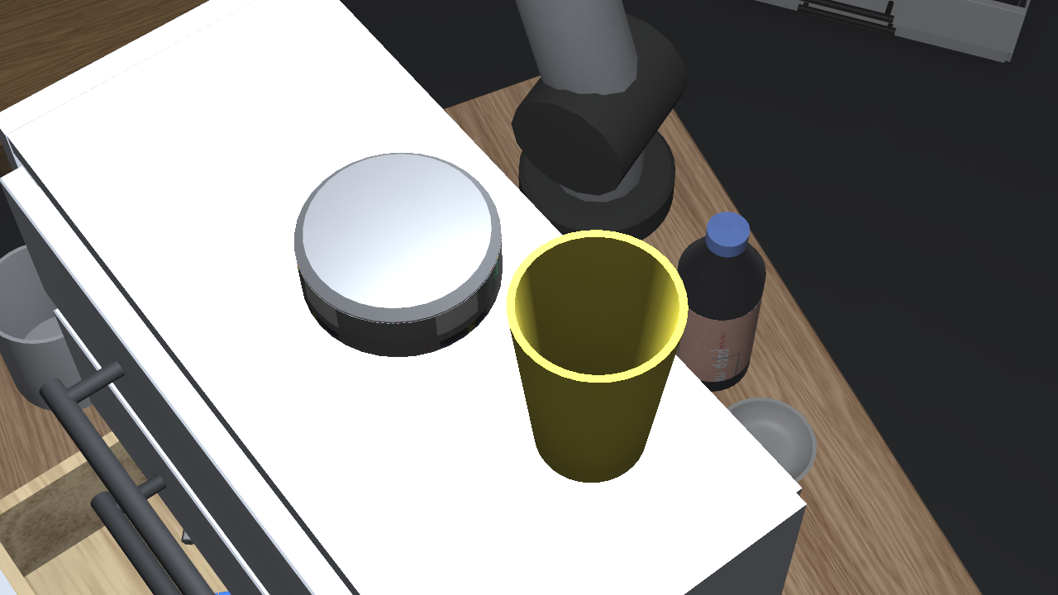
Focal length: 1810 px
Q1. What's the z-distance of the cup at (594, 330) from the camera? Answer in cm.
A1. It's roughly 70.4 cm from the lens.

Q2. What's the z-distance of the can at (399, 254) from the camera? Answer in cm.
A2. The camera is 72.9 cm from the can at (399, 254).

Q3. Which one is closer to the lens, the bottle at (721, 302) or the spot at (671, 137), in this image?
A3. The bottle at (721, 302), by the look of it.

